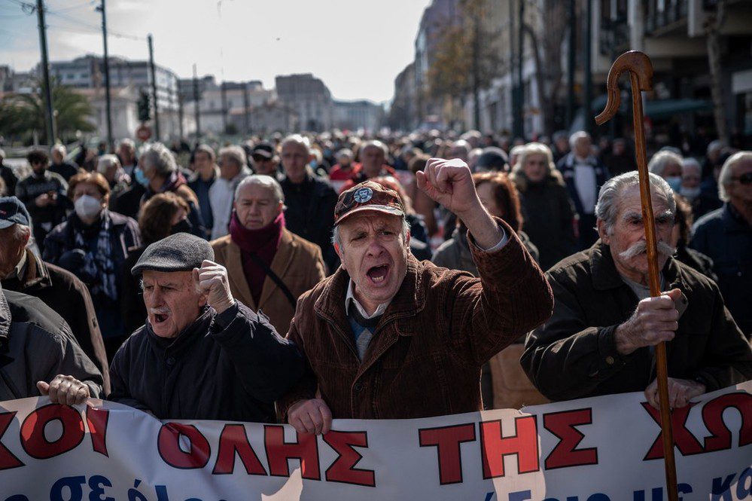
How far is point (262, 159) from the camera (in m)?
8.28
